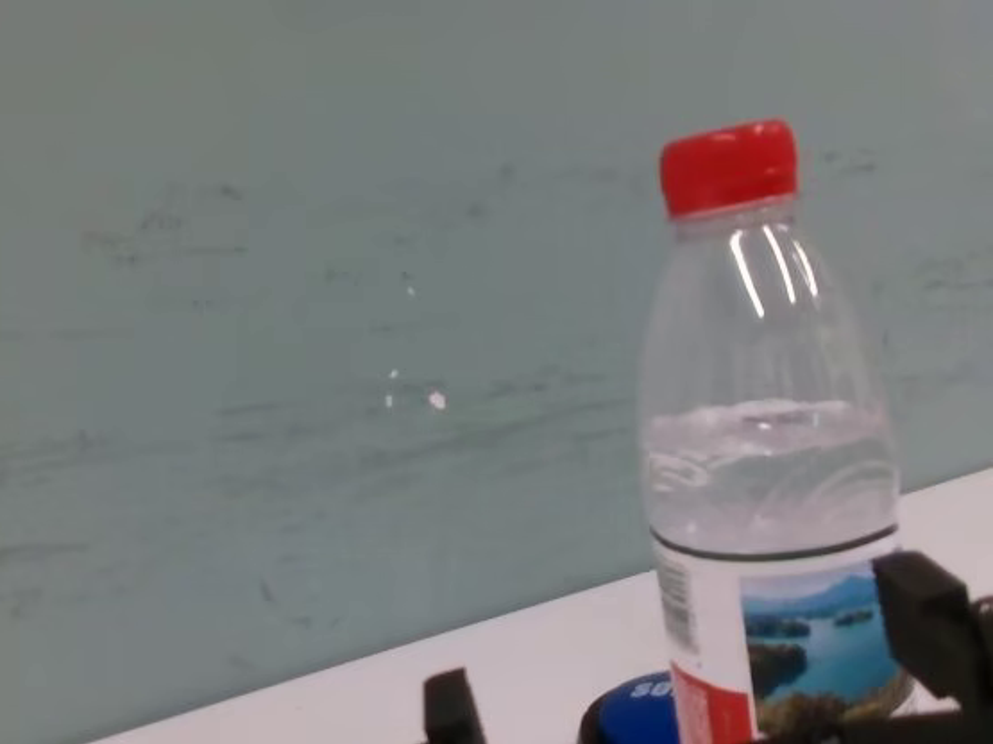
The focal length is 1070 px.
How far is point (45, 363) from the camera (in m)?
0.470
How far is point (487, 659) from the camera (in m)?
0.527
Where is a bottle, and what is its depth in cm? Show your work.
Location: (764, 424)
Endpoints: (642, 450), (886, 414)
Apparent span = √((886 - 642)² + (450 - 414)²) = 247 px
True span ≈ 6.0 cm
Depth = focal length · true span / apparent span = 1070 · 6.0 / 247 = 26.0 cm
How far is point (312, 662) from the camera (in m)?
0.541
